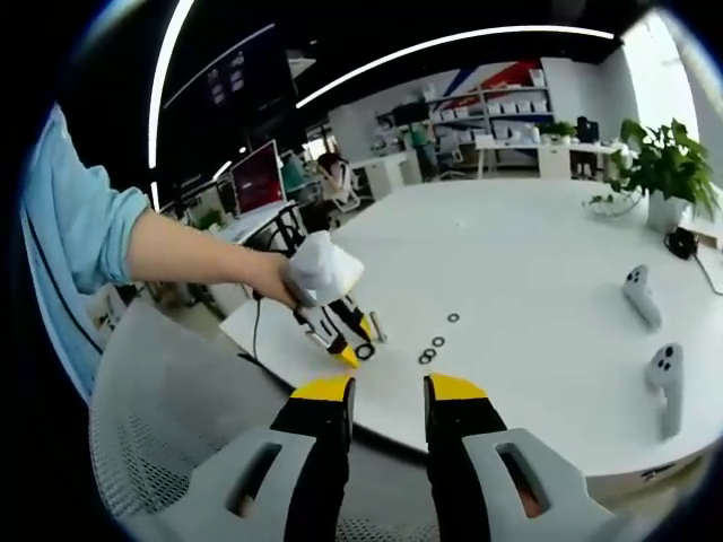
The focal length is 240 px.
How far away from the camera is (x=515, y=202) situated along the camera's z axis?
28.69 inches

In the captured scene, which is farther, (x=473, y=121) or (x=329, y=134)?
(x=329, y=134)

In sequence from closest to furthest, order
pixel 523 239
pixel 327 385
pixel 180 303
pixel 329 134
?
pixel 327 385 < pixel 523 239 < pixel 180 303 < pixel 329 134

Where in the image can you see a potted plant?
[661,159]

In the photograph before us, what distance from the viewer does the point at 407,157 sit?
373.4cm

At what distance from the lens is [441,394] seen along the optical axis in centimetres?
8.8

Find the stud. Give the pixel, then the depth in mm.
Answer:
(377,328), 367 mm

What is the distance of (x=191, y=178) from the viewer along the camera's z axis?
13.271 feet

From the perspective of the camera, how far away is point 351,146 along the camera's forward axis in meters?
5.823

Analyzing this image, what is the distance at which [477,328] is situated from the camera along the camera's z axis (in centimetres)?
34.4

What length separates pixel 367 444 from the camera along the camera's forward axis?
23.7 centimetres

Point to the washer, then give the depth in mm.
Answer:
(363, 351), 372 mm

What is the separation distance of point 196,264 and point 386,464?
32.4 centimetres

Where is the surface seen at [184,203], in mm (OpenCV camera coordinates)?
(-4038, -1415, 3622)

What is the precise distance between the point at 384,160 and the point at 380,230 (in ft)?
9.739

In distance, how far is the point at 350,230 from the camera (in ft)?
2.951

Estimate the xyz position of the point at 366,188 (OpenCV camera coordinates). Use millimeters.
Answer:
(-205, -1421, 3893)

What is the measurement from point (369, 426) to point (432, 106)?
19.287 ft

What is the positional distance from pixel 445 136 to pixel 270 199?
5.056 m

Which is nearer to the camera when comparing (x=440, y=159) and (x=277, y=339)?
(x=277, y=339)
